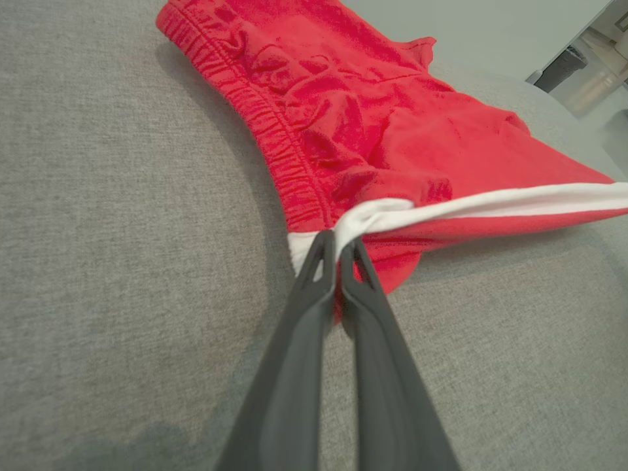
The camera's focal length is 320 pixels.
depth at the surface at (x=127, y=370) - 102 mm
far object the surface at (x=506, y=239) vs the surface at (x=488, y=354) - the surface at (x=506, y=239)
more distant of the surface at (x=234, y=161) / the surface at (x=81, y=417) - the surface at (x=234, y=161)
